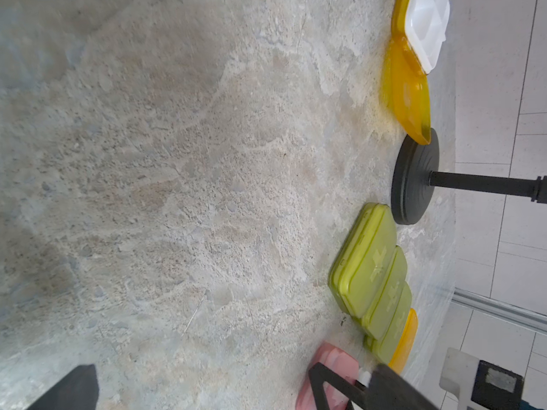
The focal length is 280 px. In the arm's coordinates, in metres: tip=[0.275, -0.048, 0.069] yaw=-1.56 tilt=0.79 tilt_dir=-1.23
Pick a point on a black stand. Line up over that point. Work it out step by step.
Black stand: at (417, 175)
Where the gripper would land: (149, 305)
Offset right in the image ≈ 0.317 m
Offset up in the image ≈ 0.035 m
Image right, in the arm's axes = (cos(yaw), sin(yaw)) = (cos(-1.56), sin(-1.56)) = (0.011, -1.000)
Image up, in the arm's axes = (-sin(yaw), cos(yaw)) = (1.000, 0.011)
Move = offset right × image right + offset up × image up = 0.317 × (0.011, -1.000) + 0.035 × (1.000, 0.011) = (0.038, -0.317) m
Target = tip + move = (0.275, -0.048) + (0.038, -0.317) = (0.313, -0.365) m
Distance to move = √(0.038² + (-0.317)²) = 0.319 m
Lined up before moving (within 0.02 m)? 0.319 ≥ 0.02, so no
